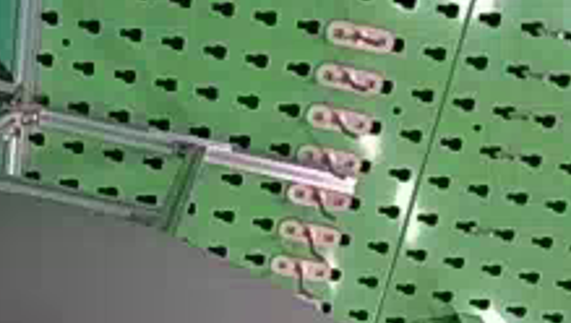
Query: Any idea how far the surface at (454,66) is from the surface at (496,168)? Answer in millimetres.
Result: 136 millimeters
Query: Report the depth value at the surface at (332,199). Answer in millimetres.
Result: 700 millimeters
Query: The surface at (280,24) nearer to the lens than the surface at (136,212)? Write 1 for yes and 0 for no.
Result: 0
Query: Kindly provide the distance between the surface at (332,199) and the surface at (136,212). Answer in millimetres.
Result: 269 millimeters
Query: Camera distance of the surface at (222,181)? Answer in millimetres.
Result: 689 millimeters
